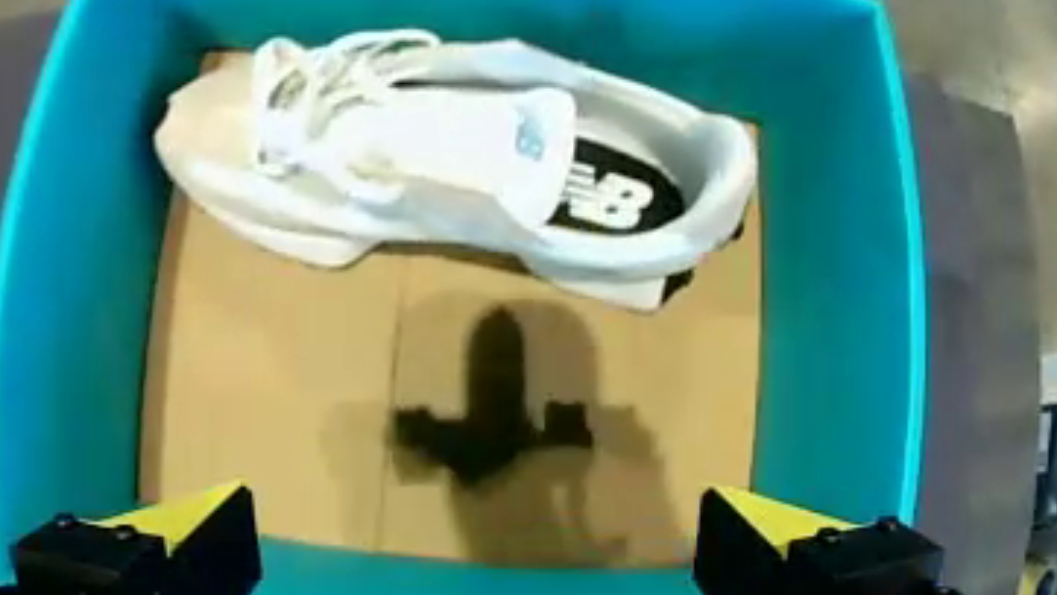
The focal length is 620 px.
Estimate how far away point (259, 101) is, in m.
0.242
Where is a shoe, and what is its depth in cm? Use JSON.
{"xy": [332, 150], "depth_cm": 24.4}
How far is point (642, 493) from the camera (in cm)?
31.7
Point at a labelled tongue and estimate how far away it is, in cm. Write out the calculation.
Position in the image: (487, 142)
Edges: (352, 156), (572, 156)
Apparent size = 572 - 352 = 220 px
Actual size ≈ 9.2 cm
Distance from the camera = focal length × actual size / apparent size = 620 × 9.2 / 220 = 25.9 cm
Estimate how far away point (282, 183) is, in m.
0.262
